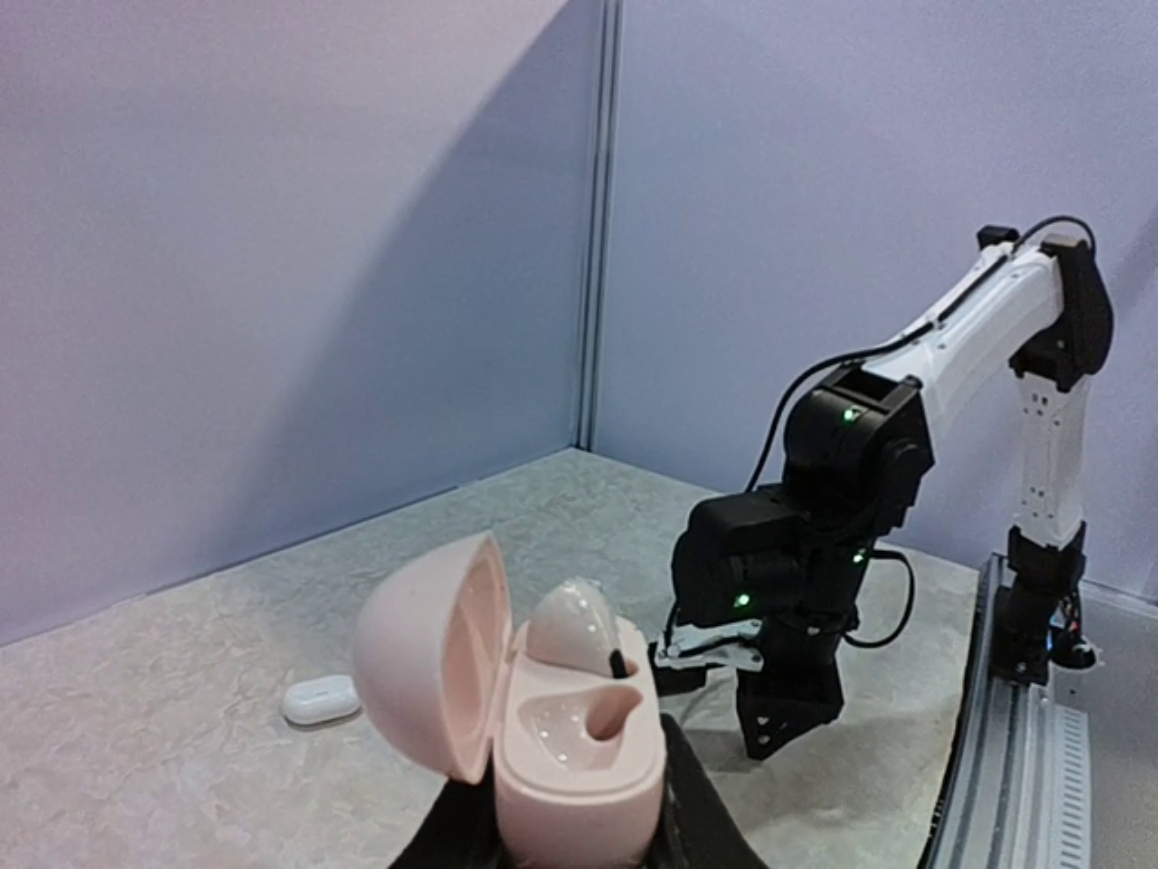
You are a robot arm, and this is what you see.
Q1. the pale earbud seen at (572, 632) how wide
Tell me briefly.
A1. I'd say 1.2 cm.

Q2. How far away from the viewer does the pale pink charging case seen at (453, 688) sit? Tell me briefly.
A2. Roughly 6.7 cm.

